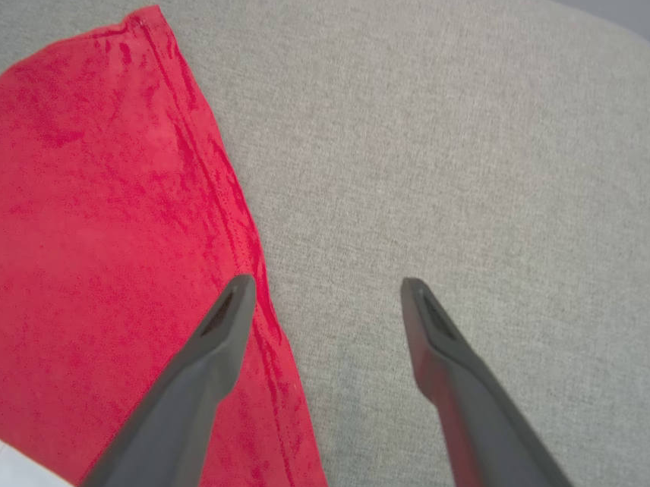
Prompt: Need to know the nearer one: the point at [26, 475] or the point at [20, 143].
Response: The point at [26, 475].

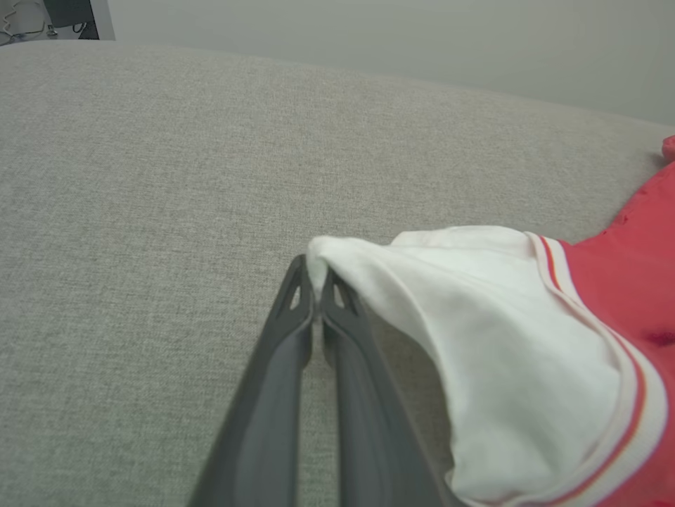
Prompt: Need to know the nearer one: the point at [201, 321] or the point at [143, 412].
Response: The point at [143, 412].

